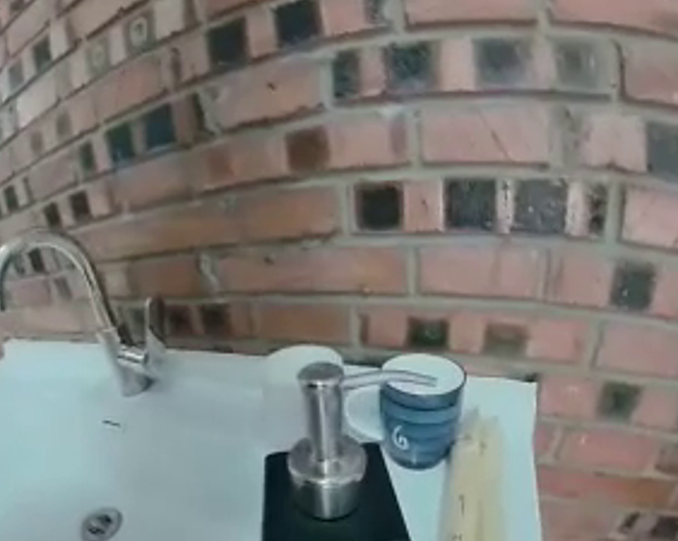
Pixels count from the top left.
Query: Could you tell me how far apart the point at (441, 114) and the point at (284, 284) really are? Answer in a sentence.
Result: I get 9.3 in.
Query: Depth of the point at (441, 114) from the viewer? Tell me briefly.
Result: 13.3 in or so.
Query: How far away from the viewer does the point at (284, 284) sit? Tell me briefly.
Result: Close to 16.8 in.
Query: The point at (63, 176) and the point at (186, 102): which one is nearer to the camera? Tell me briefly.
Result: Should be the point at (186, 102).
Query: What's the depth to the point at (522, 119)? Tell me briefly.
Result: Depth: 12.5 in.
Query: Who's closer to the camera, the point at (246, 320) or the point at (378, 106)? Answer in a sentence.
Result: That's the point at (378, 106).
